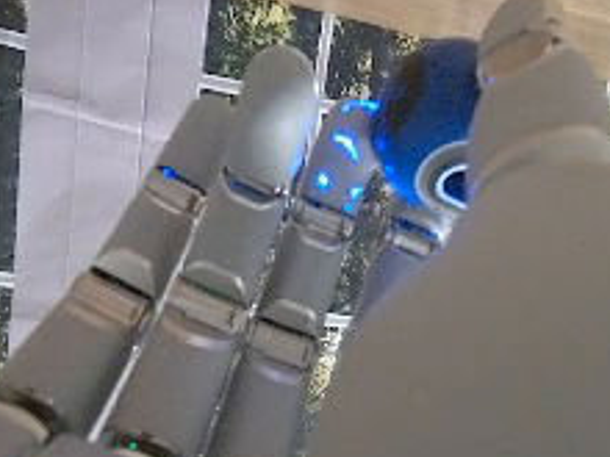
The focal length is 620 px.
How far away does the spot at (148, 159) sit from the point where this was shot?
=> ~61.6 centimetres.
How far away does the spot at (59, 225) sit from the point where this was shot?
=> ~60.1 centimetres.
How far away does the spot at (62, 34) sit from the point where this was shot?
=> ~59.2 centimetres.
